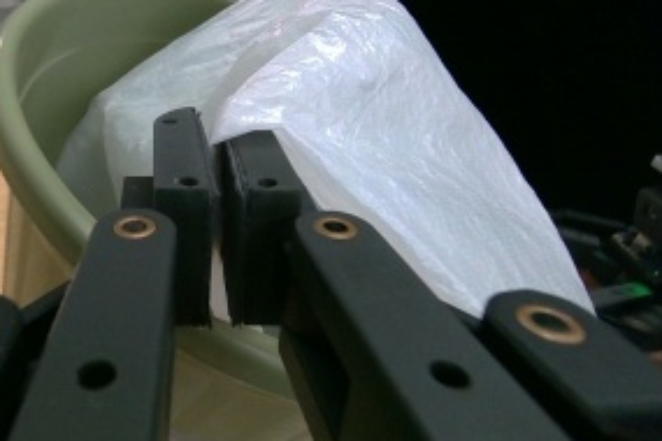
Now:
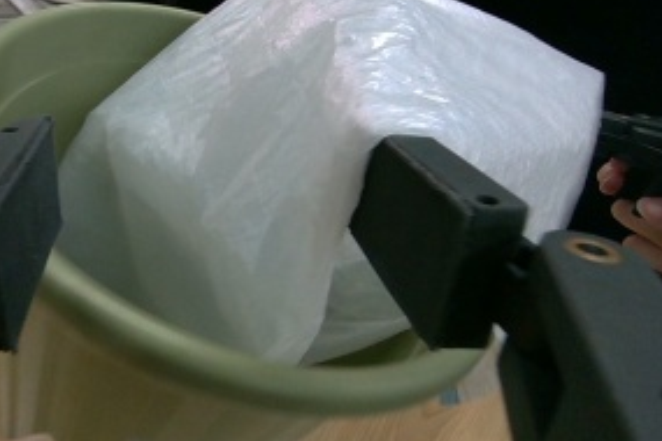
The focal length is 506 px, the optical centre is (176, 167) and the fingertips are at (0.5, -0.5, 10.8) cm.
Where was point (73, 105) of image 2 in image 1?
[83, 86]
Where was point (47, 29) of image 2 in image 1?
[79, 2]
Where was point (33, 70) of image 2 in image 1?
[61, 46]
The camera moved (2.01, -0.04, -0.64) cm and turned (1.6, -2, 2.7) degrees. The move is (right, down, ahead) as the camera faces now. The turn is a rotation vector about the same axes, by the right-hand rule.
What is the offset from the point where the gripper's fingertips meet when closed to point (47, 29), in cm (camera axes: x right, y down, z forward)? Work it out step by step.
In image 1: (79, 2)
Lens distortion: small
Without the rotation = (79, 2) rotated by (-1.6, 2, -2.7) degrees = (91, 23)
Shift in x = 91 - 47 = 44 px
Pixels from centre = 91 - 176 = -85 px
Depth = (focal length * move right - pixels from centre * move ahead) / shift = (506 * 2.01 - (-85) * (-0.64)) / 44 = (1017.06 - 54.4) / 44 = 962.66 / 44 = 21.9 cm
Right of the camera = (x - centre x) * depth / focal length = (47 - 176) * 21.9 / 506 = -5.6 cm
Down from the camera = (y - centre y) * depth / focal length = (29 - 167) * 21.9 / 506 = -6.0 cm
From the fingertips = (right, down, depth) - fingertips = (-5.6, -6.0, 21.9) - (0.5, -0.5, 10.8) = (-6.1, -5.5, 11.1) cm
Would closing now pinch that exact spot? no
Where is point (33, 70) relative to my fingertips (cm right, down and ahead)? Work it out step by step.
In image 1: (61, 46)
Lens distortion: small
Without the rotation = (61, 46) rotated by (-1.6, 2, -2.7) degrees = (75, 67)
Shift in x = 75 - 33 = 42 px
Pixels from centre = 75 - 176 = -101 px
Depth = (focal length * move right - pixels from centre * move ahead) / shift = (506 * 2.01 - (-101) * (-0.64)) / 42 = (1017.06 - 64.64) / 42 = 952.42 / 42 = 22.7 cm
Right of the camera = (x - centre x) * depth / focal length = (33 - 176) * 22.7 / 506 = -6.4 cm
Down from the camera = (y - centre y) * depth / focal length = (70 - 167) * 22.7 / 506 = -4.4 cm
From the fingertips = (right, down, depth) - fingertips = (-6.4, -4.4, 22.7) - (0.5, -0.5, 10.8) = (-6.9, -3.9, 11.9) cm
Would closing now pinch that exact spot? no
